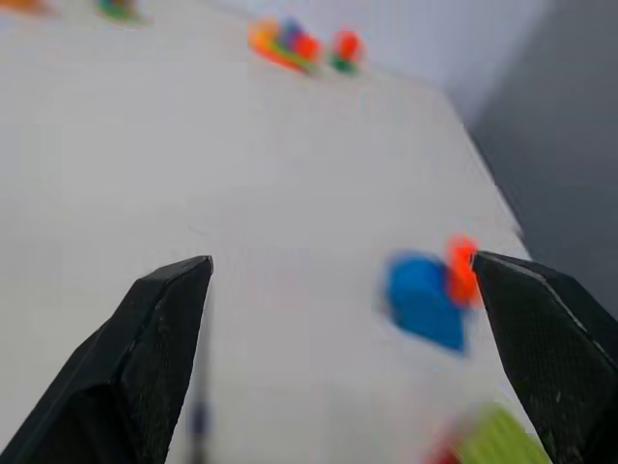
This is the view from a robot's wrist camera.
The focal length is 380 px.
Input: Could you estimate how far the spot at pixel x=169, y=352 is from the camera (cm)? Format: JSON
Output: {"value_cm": 7.3}
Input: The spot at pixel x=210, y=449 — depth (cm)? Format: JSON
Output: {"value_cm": 15.5}
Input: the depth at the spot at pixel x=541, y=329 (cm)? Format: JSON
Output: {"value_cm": 7.4}
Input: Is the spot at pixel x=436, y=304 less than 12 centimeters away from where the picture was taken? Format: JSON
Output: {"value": false}
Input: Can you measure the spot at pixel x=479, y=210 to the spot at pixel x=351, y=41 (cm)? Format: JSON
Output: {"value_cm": 30.5}
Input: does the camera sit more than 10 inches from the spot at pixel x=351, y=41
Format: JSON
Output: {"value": true}
